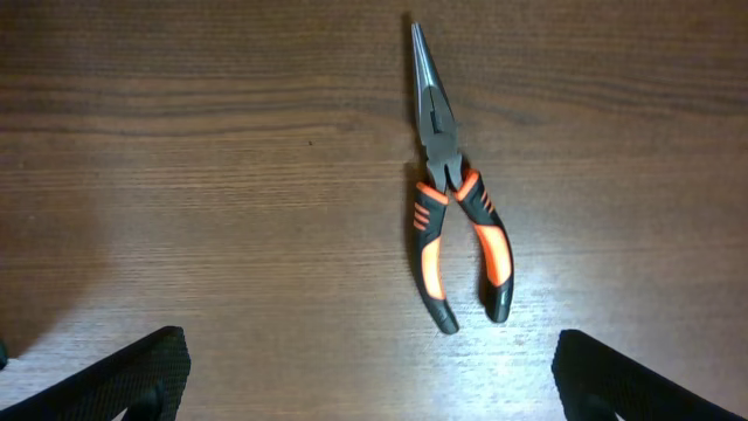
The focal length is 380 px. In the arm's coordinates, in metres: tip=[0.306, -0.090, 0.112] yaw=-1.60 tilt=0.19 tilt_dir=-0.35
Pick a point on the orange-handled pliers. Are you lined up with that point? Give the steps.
Orange-handled pliers: pixel (435, 118)
Where the gripper would land: (358, 217)
Error right in the image ≈ 0.037 m
Error up in the image ≈ 0.054 m
Image right, in the arm's axes = (cos(yaw), sin(yaw)) = (cos(-1.60), sin(-1.60)) = (-0.029, -1.000)
Image up, in the arm's axes = (-sin(yaw), cos(yaw)) = (1.000, -0.029)
Move = error right * image right + error up * image up = 0.037 * (-0.029, -1.000) + 0.054 * (1.000, -0.029) = (0.053, -0.039) m
New position = tip + move = (0.306, -0.090) + (0.053, -0.039) = (0.359, -0.129) m
Length of the move = sqrt(0.053^2 + (-0.039)^2) = 0.066 m
Lined up (within 0.02 m)? 0.066 >= 0.02, so no
